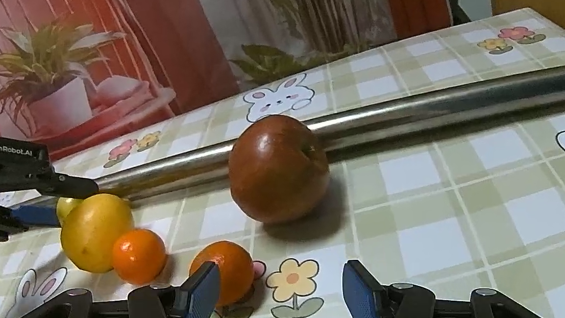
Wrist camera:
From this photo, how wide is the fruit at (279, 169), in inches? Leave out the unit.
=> 2.3
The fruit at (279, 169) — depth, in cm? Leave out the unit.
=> 20.7
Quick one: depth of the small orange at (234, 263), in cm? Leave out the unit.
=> 19.6
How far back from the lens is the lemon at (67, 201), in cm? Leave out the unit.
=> 28.4
